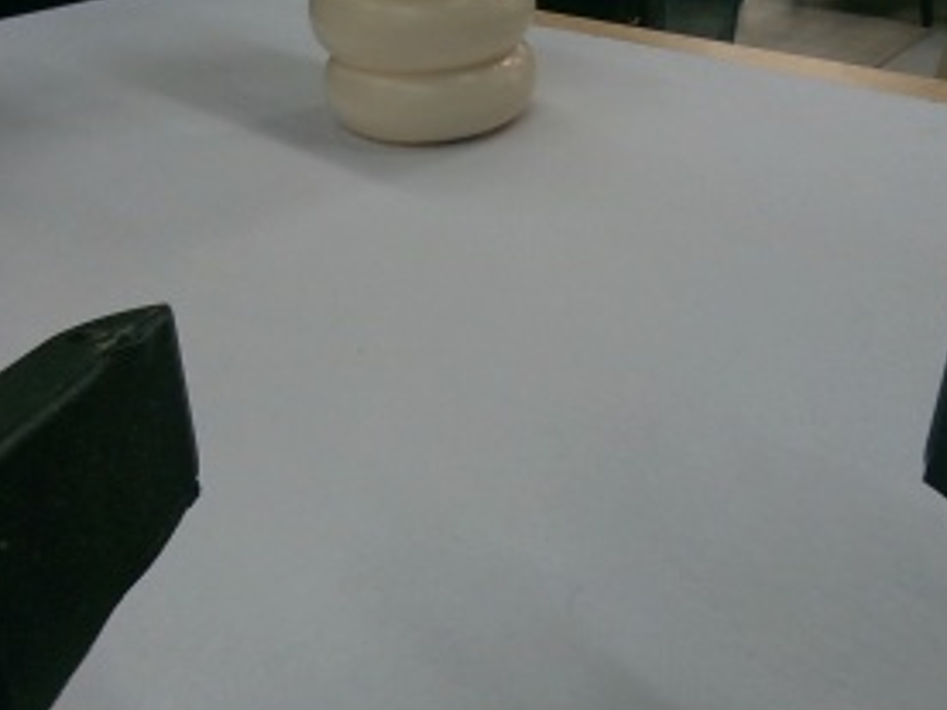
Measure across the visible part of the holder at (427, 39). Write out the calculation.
True span: about 9.2 cm
Edges: (317, 37), (523, 37)
Apparent span = 523 - 317 = 206 px
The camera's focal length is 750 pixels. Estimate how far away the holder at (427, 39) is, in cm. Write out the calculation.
Distance = focal length * true span / apparent span = 750 * 9.2 / 206 = 33.5 cm
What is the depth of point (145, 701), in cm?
13.9
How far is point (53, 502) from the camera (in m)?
0.065
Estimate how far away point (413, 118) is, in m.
0.333
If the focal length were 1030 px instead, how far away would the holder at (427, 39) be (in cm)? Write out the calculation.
Distance = focal length * true span / apparent span = 1030 * 9.2 / 206 = 46.0 cm
